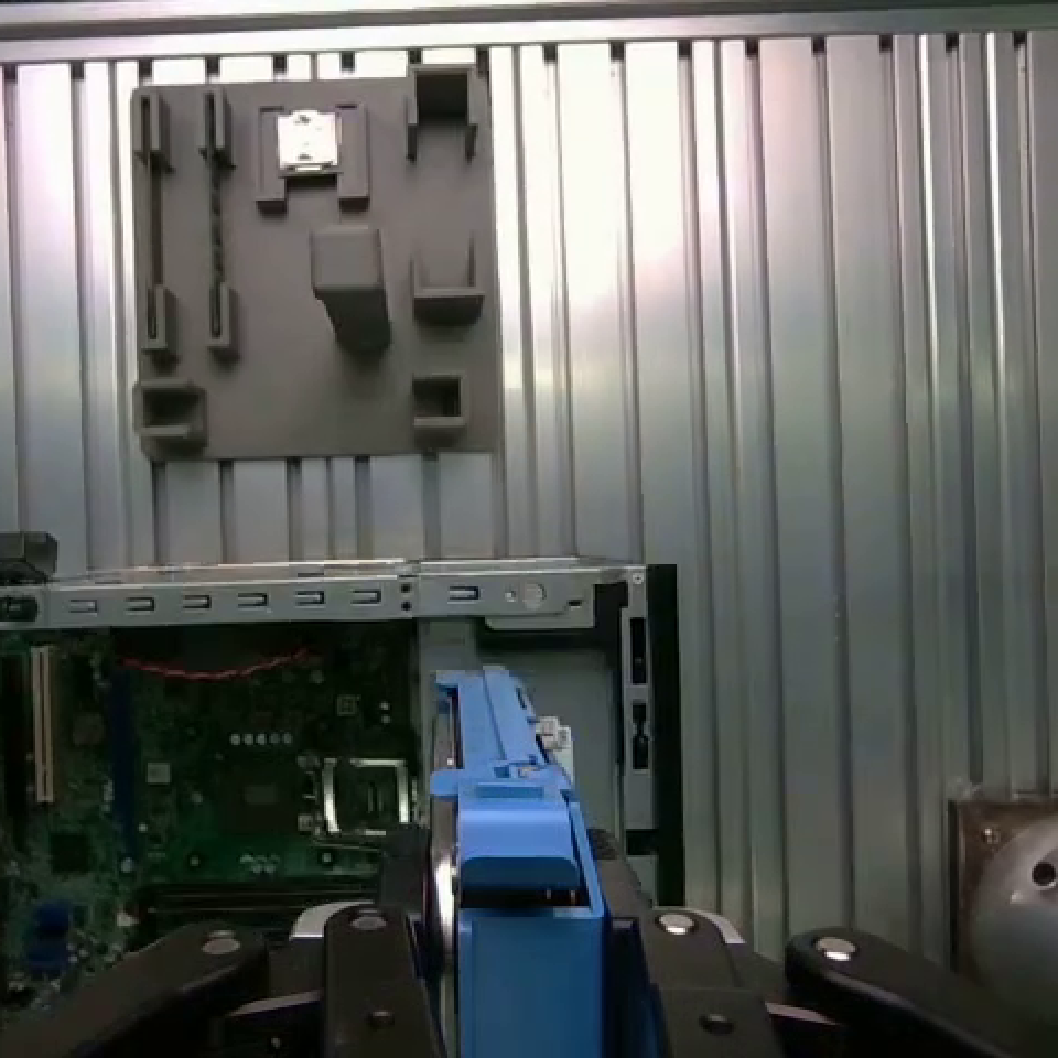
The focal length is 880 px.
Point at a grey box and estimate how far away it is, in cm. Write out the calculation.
Pixel: (261, 292)
Edges: (306, 82), (320, 455)
Apparent size = √((320 - 306)² + (455 - 82)²) = 373 px
Real size ≈ 21.6 cm
Distance from the camera = focal length · real size / apparent size = 880 · 21.6 / 373 = 51.0 cm
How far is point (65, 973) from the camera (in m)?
0.491
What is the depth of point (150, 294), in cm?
48.5
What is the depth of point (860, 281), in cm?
51.6
